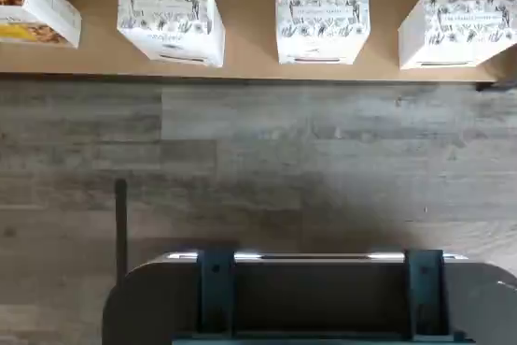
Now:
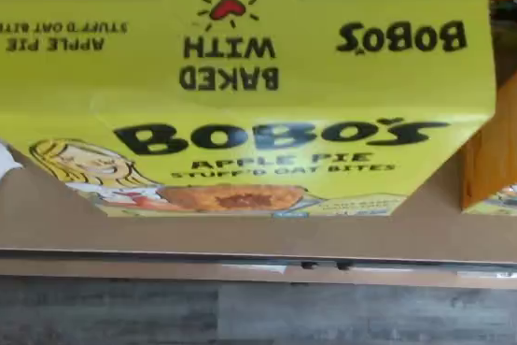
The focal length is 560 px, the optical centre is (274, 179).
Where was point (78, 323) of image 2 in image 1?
[23, 123]
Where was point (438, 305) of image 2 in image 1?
[382, 105]
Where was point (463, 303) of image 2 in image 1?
[407, 102]
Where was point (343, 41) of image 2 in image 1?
out of view
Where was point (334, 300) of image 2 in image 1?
[278, 101]
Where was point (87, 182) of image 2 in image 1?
out of view
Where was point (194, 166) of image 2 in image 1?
out of view
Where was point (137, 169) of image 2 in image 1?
out of view
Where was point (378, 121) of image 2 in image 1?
out of view
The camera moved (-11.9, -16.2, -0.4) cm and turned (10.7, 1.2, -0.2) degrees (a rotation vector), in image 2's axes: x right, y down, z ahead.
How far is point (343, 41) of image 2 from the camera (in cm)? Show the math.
Same point in image 1: out of view, so can't triangulate
Estimated depth ~ 16.4 cm
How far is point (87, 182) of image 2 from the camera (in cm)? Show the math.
Same point in image 1: out of view, so can't triangulate
Estimated depth ~ 23.2 cm
